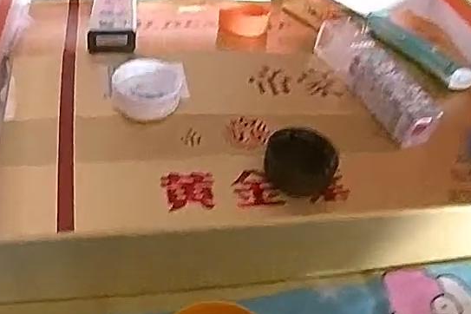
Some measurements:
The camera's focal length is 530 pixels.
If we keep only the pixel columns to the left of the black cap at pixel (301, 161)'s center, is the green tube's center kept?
No

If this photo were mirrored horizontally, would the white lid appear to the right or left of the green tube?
Right

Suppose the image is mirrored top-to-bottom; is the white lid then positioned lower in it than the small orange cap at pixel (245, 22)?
No

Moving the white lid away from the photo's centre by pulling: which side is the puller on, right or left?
Left

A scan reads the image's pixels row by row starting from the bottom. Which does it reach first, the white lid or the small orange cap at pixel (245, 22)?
The white lid

